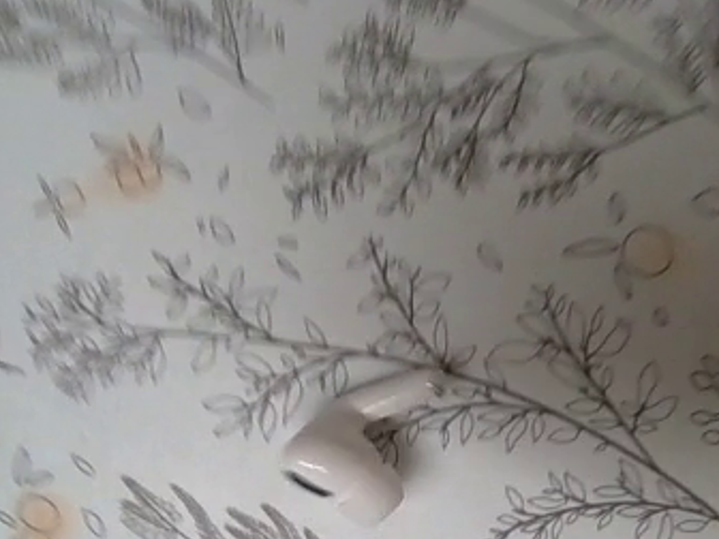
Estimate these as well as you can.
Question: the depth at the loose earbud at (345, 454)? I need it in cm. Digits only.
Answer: 15.2

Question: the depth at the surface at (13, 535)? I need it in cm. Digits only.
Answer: 17.4

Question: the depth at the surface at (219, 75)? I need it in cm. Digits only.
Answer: 16.0

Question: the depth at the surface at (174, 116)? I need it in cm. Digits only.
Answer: 16.2

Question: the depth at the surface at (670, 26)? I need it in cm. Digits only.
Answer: 14.3

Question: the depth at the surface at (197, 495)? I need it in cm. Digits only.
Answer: 16.5

